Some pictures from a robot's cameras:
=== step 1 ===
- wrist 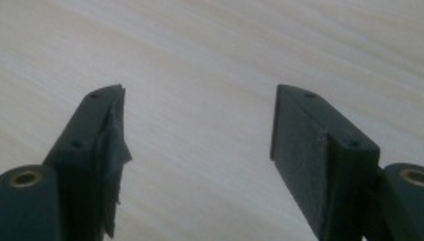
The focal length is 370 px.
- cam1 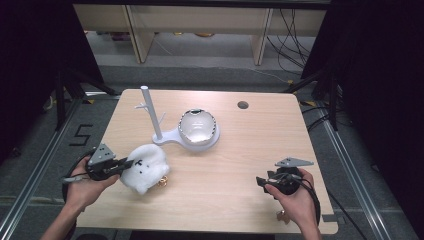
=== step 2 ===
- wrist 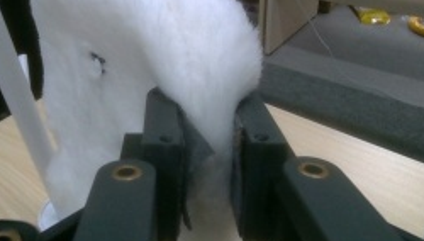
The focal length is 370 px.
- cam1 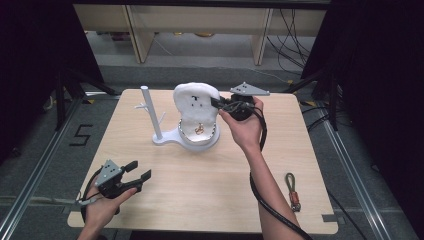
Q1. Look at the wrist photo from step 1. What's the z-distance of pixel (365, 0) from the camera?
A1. approximately 8.2in

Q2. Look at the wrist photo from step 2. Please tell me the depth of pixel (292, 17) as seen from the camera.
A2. approximately 76.8in

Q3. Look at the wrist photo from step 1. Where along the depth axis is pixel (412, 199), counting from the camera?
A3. approximately 2.7in

